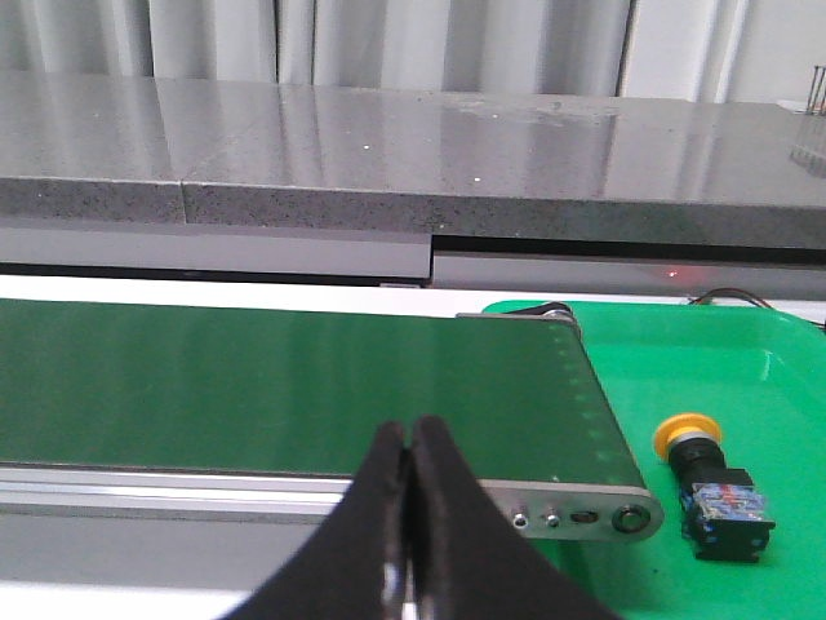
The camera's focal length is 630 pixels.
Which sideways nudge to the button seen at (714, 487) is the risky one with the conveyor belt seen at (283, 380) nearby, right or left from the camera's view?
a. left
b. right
a. left
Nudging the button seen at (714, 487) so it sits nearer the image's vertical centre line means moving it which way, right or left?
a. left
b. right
a. left
